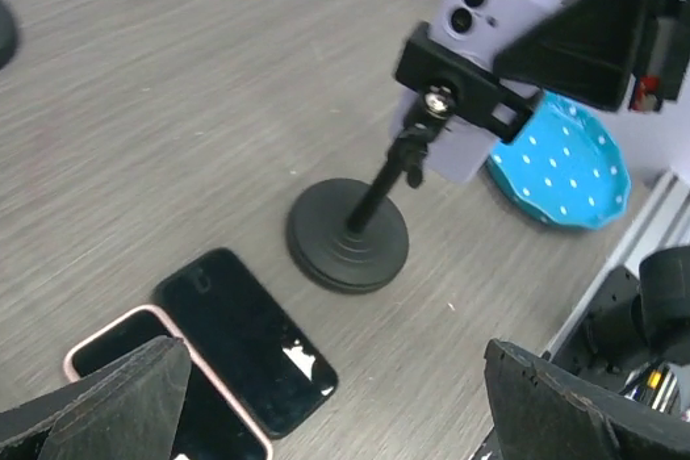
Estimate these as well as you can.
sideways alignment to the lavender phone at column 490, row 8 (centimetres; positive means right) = +8.7
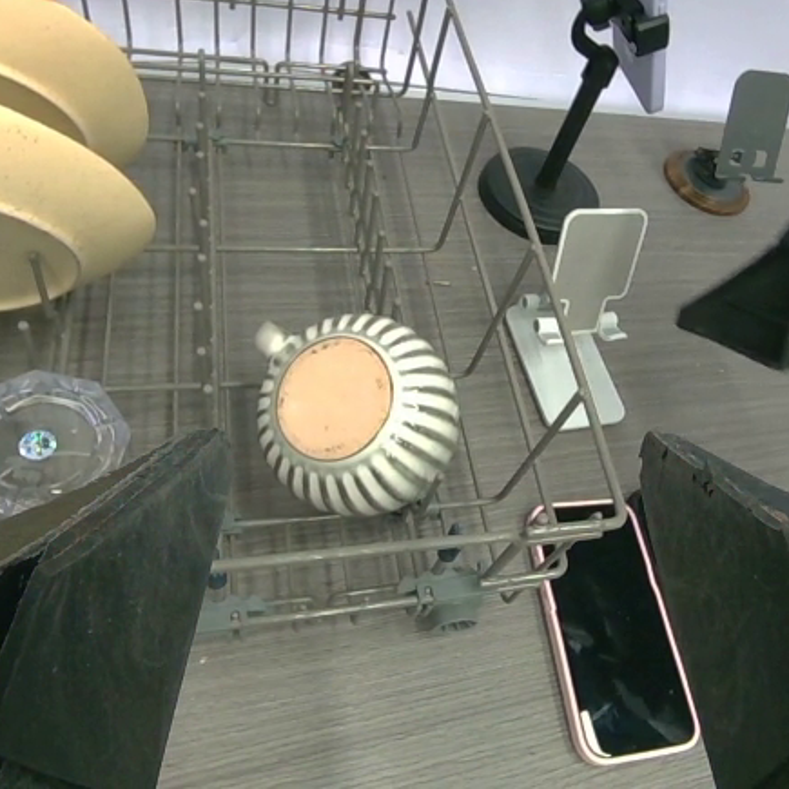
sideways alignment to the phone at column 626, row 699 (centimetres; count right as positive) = +10.4
